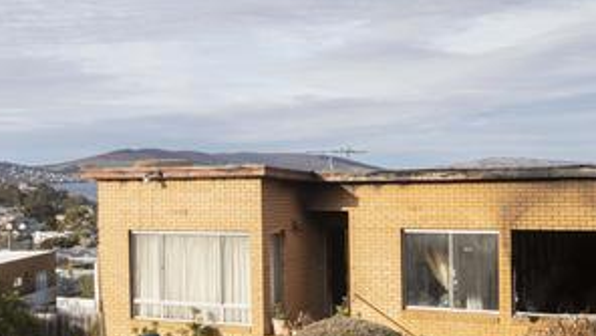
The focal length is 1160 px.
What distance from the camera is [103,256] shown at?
67.2 ft

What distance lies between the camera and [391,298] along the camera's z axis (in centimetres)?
1893

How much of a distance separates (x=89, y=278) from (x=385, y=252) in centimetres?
2930

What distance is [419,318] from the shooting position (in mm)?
18803

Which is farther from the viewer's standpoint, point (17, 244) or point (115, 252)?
point (17, 244)

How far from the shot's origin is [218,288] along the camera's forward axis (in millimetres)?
19479

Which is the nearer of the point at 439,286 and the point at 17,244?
the point at 439,286

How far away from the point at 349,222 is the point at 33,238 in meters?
54.3

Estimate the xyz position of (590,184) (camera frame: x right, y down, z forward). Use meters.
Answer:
(4.21, 0.23, 17.36)

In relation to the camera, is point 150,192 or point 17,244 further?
point 17,244

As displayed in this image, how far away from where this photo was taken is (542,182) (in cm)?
1772

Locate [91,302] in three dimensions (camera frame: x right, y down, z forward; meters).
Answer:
(-4.95, 3.25, 27.55)

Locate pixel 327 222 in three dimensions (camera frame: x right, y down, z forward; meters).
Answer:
(0.51, 0.96, 20.72)

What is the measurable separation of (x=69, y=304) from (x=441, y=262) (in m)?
12.3

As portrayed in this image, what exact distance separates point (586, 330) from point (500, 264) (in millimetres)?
1597

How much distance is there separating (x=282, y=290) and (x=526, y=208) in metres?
4.28

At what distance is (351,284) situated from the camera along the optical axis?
63.3 ft

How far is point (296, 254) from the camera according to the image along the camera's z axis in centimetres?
1998

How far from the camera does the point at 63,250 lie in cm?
6555

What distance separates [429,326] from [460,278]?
93cm

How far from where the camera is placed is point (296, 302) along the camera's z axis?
20.0 meters
